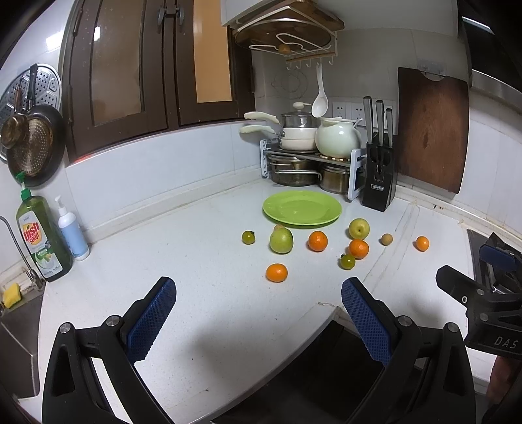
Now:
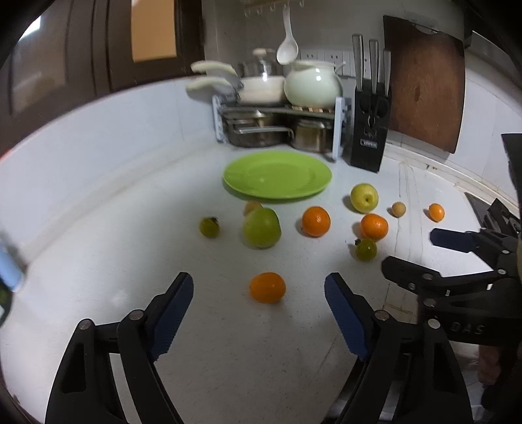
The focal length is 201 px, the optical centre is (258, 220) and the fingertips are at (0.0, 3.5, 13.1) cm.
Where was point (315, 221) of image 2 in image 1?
[316, 240]
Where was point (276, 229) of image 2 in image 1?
[289, 242]
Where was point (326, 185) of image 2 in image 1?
[335, 218]
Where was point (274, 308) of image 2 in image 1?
[278, 285]
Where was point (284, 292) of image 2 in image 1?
[285, 277]
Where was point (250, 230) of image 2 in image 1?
[273, 240]
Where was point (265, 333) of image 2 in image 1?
[270, 297]
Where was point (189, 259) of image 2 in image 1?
[232, 253]
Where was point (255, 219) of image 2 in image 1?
[277, 234]
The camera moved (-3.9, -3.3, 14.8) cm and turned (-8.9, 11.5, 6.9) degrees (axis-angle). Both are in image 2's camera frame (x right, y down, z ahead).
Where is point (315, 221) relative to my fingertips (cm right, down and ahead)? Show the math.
Same point in image 1: (316, 240)
Lens distortion: small
Corrected for the turn = (316, 240) rotated by (8.9, -11.5, -6.9) degrees = (274, 204)
Shift in x = 274 − 315 = -41 px
Pixels from centre = 274 − 258 = 16 px
Depth = (focal length × move right − pixels from centre × move ahead) / shift = (201 × (-3.9) − 16 × 14.8) / (-41) = (-783.9 − 236.8) / (-41) = -1020.7 / (-41) = 24.9 cm
Right of the camera = (x − centre x) × depth / focal length = (315 − 258) × 24.9 / 201 = 7.1 cm
Down from the camera = (y − centre y) × depth / focal length = (221 − 220) × 24.9 / 201 = 0.1 cm
From the fingertips = (right, down, depth) − fingertips = (7.1, 0.1, 24.9) − (0.0, 3.5, 13.1) = (7.1, -3.4, 11.8) cm
Would the fingertips close on that exact spot? no
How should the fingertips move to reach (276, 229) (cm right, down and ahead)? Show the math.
Same point in image 1: (289, 242)
Lens distortion: small
Corrected for the turn = (289, 242) rotated by (8.9, -11.5, -6.9) degrees = (249, 209)
Shift in x = 249 − 276 = -27 px
Pixels from centre = 249 − 258 = -9 px
Depth = (focal length × move right − pixels from centre × move ahead) / shift = (201 × (-3.9) − (-9) × 14.8) / (-27) = (-783.9 − (-133.2)) / (-27) = -650.7 / (-27) = 24.1 cm
Right of the camera = (x − centre x) × depth / focal length = (276 − 258) × 24.1 / 201 = 2.2 cm
Down from the camera = (y − centre y) × depth / focal length = (229 − 220) × 24.1 / 201 = 1.1 cm
From the fingertips = (right, down, depth) − fingertips = (2.2, 1.1, 24.1) − (0.0, 3.5, 13.1) = (2.2, -2.4, 11.0) cm
Would the fingertips close on that exact spot? no
